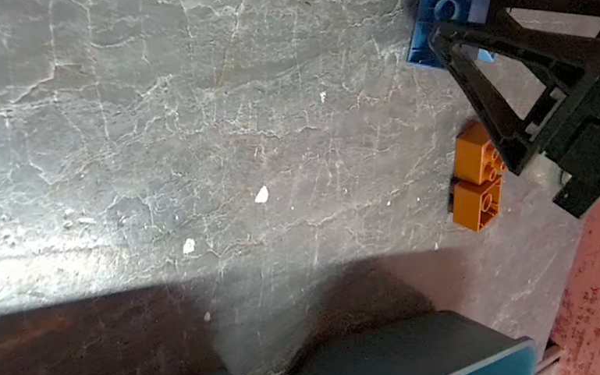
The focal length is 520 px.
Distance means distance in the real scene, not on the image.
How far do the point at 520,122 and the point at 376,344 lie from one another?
0.157 metres

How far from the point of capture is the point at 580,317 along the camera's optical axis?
850 mm

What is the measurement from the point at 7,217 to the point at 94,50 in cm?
6.4

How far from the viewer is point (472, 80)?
0.307 meters

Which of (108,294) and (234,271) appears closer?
(108,294)

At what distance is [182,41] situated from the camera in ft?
0.676

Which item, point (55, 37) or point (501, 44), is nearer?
point (55, 37)

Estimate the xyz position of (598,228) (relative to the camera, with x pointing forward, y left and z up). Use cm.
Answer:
(82.7, -37.9, -4.1)

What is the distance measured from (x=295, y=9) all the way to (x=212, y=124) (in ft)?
0.218

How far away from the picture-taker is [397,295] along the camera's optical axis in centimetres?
42.9

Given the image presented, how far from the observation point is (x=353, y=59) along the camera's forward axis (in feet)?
0.975

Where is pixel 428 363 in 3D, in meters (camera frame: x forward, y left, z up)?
(0.359, -0.071, -0.096)

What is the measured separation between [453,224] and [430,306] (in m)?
0.065

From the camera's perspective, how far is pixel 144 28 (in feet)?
0.622

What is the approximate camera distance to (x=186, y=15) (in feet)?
0.667

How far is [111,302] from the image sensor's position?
0.221m

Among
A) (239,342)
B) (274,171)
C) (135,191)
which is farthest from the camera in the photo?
(239,342)

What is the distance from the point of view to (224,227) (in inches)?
10.27

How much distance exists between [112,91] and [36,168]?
39 mm

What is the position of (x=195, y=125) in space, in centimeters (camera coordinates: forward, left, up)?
(22.5, 4.6, 2.5)

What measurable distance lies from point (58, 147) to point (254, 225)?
0.401 feet

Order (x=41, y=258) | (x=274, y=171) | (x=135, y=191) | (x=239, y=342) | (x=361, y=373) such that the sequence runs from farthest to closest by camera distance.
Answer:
(x=361, y=373)
(x=239, y=342)
(x=274, y=171)
(x=135, y=191)
(x=41, y=258)

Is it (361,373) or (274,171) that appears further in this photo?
(361,373)
